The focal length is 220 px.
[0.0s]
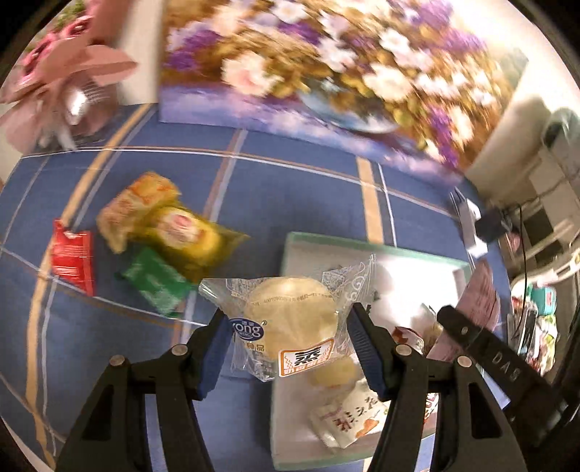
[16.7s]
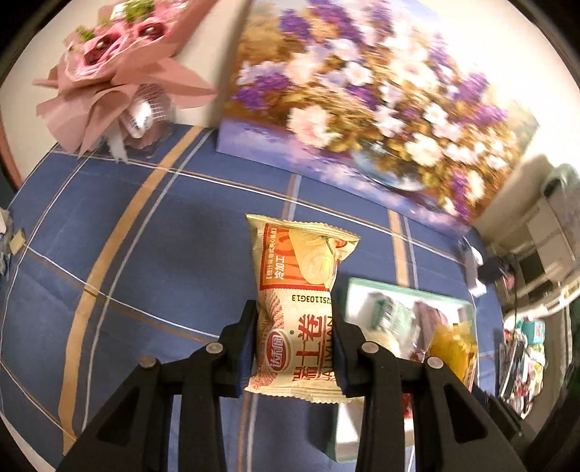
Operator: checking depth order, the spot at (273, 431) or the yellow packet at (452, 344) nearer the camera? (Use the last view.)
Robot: yellow packet at (452, 344)
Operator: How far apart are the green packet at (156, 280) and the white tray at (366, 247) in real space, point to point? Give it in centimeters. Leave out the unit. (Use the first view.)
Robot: 22.0
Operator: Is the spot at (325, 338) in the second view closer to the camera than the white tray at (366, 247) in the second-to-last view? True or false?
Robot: True
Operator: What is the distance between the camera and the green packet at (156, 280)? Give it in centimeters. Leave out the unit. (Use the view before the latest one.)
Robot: 17.7
